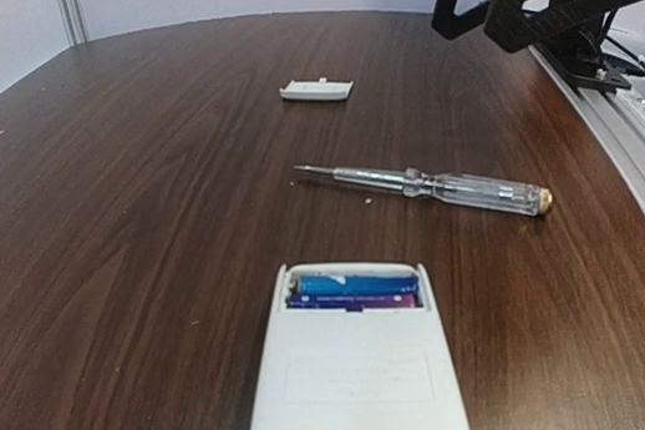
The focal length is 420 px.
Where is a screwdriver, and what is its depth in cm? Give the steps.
Pixel: (430, 185)
Endpoints: (303, 165), (552, 203)
Span in pixels = √((552 - 303)² + (203 - 165)²) = 252 px
True span ≈ 12.9 cm
Distance = focal length × true span / span in pixels = 420 × 12.9 / 252 = 21.5 cm
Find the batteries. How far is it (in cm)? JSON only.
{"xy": [355, 291], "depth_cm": 12.9}
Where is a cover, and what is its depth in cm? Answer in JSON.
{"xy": [318, 90], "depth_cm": 29.1}
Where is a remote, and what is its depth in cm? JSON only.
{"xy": [355, 419], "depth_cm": 8.3}
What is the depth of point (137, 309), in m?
0.156
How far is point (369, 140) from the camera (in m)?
0.245
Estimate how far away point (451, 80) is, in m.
0.318
